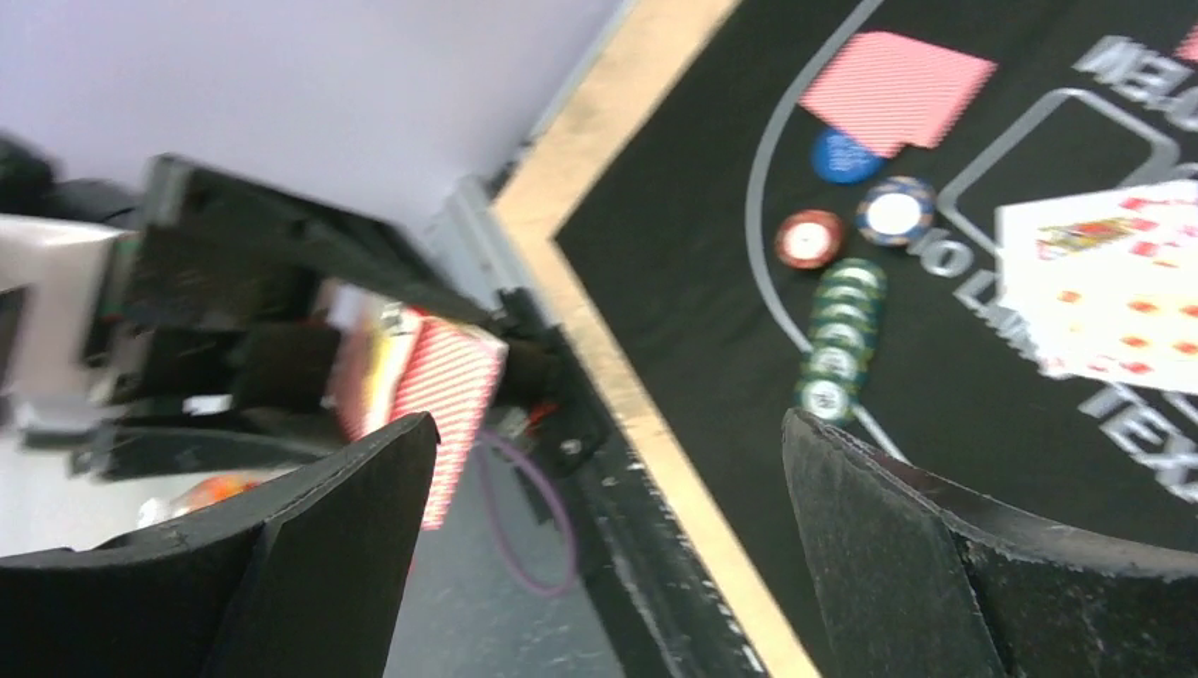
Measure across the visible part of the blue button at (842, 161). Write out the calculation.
True span ≈ 3.2 cm
Edges: (830, 181), (856, 141)
Span in pixels = √((856 − 830)² + (181 − 141)²) = 48 px
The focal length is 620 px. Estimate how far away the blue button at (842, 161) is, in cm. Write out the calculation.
Distance = focal length × true span ÷ span in pixels = 620 × 3.2 ÷ 48 = 41.3 cm
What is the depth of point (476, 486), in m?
0.640
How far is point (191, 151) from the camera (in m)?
0.593
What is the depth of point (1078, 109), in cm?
35.2
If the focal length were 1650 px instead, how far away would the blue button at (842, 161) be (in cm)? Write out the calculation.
Distance = focal length × true span ÷ span in pixels = 1650 × 3.2 ÷ 48 = 110.0 cm
